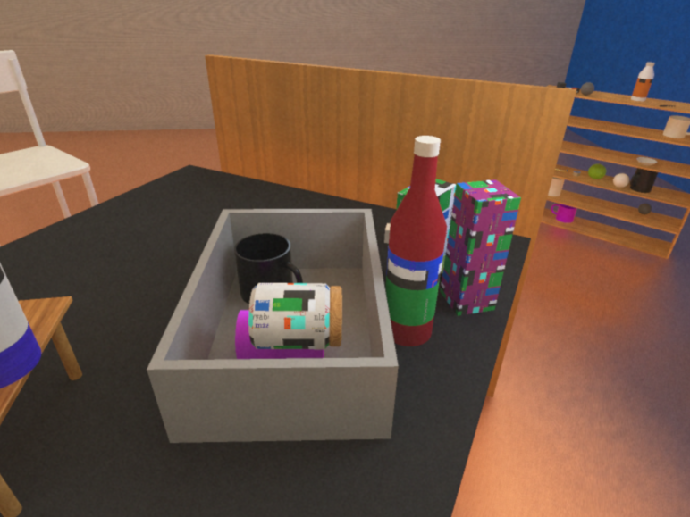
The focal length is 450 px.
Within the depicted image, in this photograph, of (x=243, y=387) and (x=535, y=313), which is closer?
(x=243, y=387)

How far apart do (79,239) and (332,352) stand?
0.625 m

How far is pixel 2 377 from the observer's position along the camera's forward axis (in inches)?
17.26

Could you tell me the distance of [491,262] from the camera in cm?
68.3

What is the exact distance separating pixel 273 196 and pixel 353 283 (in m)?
0.427

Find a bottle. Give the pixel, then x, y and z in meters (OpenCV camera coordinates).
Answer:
(416, 251), at (0.092, -0.009, 0.578)

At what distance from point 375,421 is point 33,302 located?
1.468 ft

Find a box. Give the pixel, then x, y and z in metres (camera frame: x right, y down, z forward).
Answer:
(478, 245), at (0.198, -0.020, 0.659)

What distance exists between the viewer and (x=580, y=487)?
45.32 inches

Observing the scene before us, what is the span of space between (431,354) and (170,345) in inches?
14.12

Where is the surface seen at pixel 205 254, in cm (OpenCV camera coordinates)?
(-20.4, -0.5, 65.3)

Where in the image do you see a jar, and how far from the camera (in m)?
(295, 316), 0.516 m

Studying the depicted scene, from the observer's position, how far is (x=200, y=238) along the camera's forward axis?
3.069 feet

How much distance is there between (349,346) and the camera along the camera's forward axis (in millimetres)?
661

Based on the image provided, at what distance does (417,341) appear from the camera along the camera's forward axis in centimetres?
66.3

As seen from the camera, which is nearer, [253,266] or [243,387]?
[243,387]

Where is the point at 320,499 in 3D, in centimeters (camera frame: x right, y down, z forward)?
(-2.6, 25.3, 46.8)

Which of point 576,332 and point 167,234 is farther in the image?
point 576,332

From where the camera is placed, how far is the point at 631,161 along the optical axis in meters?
2.094

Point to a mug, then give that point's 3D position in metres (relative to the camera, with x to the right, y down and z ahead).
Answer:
(264, 269), at (-0.127, 0.017, 0.699)

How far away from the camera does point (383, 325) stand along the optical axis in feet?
1.714
